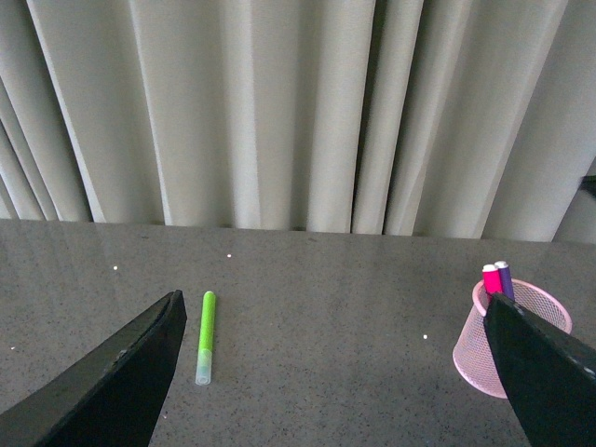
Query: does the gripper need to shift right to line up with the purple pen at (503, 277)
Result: yep
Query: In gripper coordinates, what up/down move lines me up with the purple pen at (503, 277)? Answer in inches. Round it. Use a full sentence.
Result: For the arm to point straight at the purple pen at (503, 277), its up/down shift in the gripper's frame is 6in down.
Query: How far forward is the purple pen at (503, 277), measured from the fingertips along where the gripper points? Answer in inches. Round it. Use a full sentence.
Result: Along the gripper's pointing direction, the purple pen at (503, 277) lies ahead of the fingertips by 9in.
